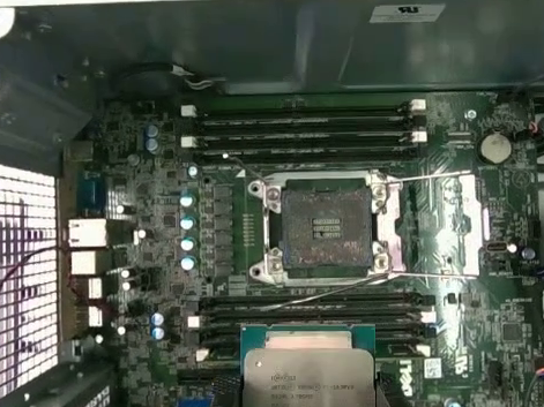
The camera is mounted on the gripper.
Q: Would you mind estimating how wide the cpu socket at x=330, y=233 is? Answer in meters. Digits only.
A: 0.085
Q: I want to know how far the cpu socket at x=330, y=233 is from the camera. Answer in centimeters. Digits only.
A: 30.4
